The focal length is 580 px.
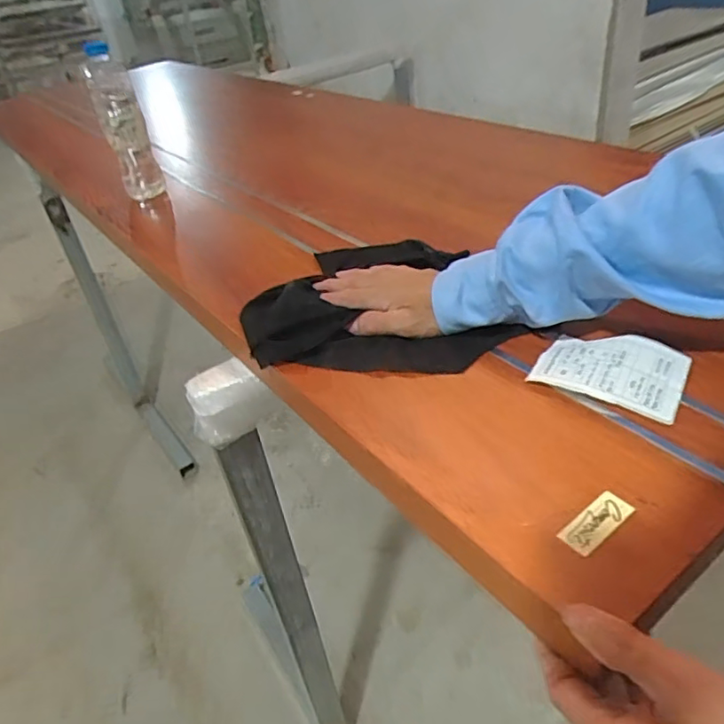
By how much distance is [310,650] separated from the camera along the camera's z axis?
0.93 meters

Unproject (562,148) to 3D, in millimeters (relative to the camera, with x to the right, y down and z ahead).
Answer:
(293, -311, 849)

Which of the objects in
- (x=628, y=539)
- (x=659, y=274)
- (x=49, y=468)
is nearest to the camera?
(x=628, y=539)

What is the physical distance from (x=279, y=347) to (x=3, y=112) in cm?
138.3

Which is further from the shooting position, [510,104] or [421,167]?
[510,104]

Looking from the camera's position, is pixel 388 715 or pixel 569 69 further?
pixel 569 69

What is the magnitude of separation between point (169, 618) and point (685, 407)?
1334 mm

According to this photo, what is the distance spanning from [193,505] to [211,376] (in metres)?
1.27

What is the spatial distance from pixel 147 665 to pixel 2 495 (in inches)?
33.95

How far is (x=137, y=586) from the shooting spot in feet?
4.84

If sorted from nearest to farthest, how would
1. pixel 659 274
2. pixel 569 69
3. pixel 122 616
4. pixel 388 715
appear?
pixel 659 274
pixel 388 715
pixel 122 616
pixel 569 69

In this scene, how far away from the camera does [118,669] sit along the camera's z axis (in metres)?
1.31

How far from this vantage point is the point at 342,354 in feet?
1.70

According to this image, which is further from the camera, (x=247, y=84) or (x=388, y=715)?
(x=247, y=84)

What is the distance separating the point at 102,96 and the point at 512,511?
81.0 centimetres

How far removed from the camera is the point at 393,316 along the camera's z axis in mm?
520

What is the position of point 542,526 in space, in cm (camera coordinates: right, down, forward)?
(11.1, 10.1, 35.8)

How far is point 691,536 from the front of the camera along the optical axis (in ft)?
1.12

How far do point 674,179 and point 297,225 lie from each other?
0.48m

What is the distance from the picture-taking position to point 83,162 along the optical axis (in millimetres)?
1167

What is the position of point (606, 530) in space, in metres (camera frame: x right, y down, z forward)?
(0.147, 0.101, 0.349)

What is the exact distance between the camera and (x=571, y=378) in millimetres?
447

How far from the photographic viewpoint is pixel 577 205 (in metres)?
0.46
